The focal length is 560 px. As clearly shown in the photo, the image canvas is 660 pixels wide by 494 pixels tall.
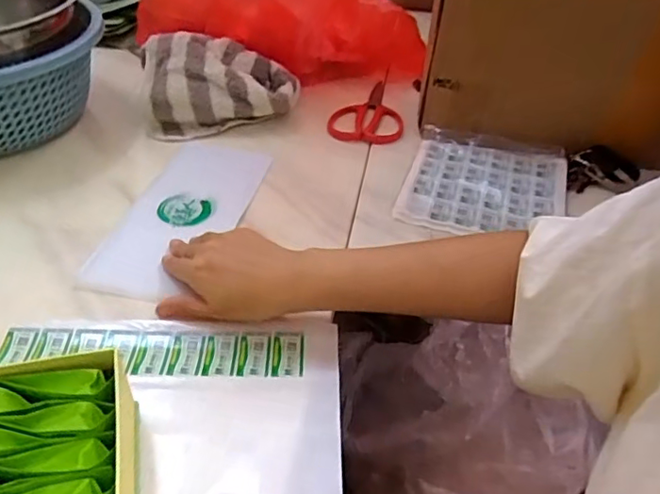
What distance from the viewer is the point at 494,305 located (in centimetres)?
43.6

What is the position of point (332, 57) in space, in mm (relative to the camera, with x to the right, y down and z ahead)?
(4, -283, 843)

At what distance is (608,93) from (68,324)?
1.919 feet

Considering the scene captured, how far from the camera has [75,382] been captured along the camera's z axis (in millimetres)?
360

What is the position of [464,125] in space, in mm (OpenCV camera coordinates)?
(168, -151, 704)

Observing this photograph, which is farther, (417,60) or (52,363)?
(417,60)

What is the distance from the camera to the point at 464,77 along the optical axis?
633mm

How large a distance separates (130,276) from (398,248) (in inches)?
9.55

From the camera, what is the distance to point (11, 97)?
58.7cm

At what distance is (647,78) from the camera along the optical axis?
0.60m

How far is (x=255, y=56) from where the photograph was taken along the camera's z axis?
28.20 inches

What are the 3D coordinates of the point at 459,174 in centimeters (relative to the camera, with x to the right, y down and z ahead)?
(15.0, -8.4, 65.4)

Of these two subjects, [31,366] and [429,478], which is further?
[429,478]

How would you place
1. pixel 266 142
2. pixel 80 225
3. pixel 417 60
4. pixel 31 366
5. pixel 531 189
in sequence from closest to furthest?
1. pixel 31 366
2. pixel 80 225
3. pixel 531 189
4. pixel 266 142
5. pixel 417 60

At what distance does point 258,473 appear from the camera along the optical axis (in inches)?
14.85

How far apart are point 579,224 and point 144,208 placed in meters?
0.42

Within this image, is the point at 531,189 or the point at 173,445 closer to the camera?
the point at 173,445

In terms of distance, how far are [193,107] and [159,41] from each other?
0.11 metres

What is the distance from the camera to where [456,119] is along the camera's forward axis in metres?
0.70

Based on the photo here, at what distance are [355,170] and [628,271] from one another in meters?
0.42

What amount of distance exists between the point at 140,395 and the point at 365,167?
0.37 meters

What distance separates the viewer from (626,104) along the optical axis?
0.62 metres

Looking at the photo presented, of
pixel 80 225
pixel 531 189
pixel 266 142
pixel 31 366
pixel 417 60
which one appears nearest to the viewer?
pixel 31 366
